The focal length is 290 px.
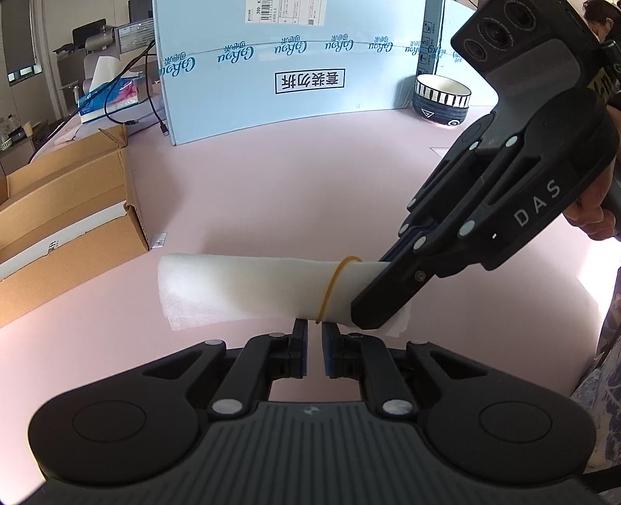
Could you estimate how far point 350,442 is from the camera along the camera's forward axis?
46 millimetres

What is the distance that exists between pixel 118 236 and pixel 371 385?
0.226 metres

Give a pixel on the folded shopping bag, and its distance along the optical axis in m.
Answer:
(248, 287), 0.156 m

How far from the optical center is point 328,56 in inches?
15.82

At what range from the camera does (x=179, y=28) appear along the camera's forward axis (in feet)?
0.888

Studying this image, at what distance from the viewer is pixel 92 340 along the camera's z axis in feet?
0.547

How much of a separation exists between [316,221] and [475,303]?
159 mm

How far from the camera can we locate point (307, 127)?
17.08 inches

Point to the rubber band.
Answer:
(329,287)

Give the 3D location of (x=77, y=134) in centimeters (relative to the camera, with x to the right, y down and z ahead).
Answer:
(-53.1, -26.6, 45.7)

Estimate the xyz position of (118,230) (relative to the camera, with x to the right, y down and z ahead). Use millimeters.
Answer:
(-159, -18, 201)

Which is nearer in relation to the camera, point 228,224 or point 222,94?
point 228,224

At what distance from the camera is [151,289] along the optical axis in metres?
0.206

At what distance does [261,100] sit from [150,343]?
0.387 m

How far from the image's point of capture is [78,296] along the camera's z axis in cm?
19.3

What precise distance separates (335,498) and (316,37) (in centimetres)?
50.6

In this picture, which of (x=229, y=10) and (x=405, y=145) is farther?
(x=405, y=145)

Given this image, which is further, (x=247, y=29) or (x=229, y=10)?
(x=247, y=29)

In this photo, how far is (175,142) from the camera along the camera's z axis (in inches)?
15.31
